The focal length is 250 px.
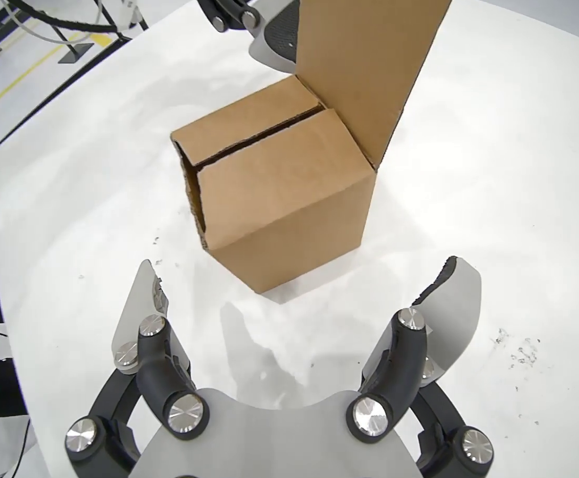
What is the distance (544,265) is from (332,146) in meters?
0.154

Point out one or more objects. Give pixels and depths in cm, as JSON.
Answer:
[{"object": "carton", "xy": [283, 184], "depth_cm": 11.0}]

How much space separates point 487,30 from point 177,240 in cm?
37.0

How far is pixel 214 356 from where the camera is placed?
6.43 inches

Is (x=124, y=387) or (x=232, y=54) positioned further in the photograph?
(x=232, y=54)

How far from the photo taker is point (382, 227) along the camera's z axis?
17.7cm

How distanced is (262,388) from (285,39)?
206 millimetres

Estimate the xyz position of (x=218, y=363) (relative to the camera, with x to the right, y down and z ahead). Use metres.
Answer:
(-0.047, 0.081, 0.161)

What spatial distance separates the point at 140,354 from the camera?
77 mm

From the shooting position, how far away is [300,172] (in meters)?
0.111

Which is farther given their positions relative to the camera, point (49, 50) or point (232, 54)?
point (49, 50)

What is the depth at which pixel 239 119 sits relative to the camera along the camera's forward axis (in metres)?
0.130

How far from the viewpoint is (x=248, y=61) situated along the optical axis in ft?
0.945

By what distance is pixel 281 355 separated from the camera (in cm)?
15.6

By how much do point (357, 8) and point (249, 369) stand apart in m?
0.183

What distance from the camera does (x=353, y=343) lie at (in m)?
0.151

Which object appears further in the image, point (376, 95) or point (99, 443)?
point (376, 95)

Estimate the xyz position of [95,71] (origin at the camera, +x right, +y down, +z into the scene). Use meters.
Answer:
(-0.284, -0.244, 0.357)
